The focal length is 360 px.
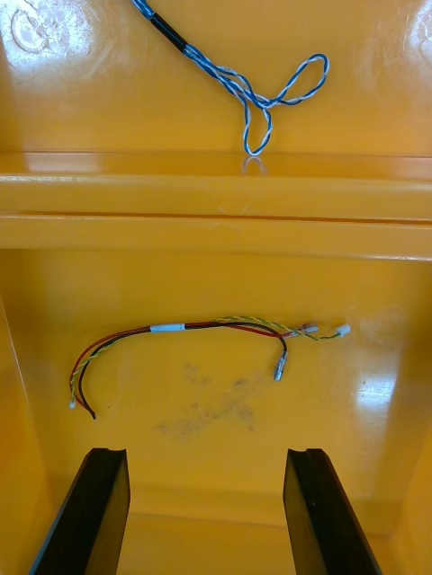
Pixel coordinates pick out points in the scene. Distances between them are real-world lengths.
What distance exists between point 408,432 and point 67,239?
0.262 meters

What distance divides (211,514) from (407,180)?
30.3cm

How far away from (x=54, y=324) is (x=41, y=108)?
132 millimetres

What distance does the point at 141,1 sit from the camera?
6.28 inches

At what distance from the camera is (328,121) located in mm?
176

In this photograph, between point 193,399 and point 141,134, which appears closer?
point 141,134

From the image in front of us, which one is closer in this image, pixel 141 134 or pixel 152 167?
pixel 152 167

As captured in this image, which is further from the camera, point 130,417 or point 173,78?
point 130,417

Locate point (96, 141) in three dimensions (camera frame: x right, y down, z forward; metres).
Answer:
(-0.060, -0.078, 0.189)

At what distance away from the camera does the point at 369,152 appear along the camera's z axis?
18.0cm

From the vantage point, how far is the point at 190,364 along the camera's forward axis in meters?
0.243

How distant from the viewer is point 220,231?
0.139 meters

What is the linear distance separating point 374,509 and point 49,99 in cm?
37.2

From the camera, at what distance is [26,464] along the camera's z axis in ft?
0.908

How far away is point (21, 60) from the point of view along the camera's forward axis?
176 millimetres

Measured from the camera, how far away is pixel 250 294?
218 mm

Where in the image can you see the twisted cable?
(242, 85)

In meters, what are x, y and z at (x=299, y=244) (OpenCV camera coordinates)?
(0.035, -0.017, 0.139)
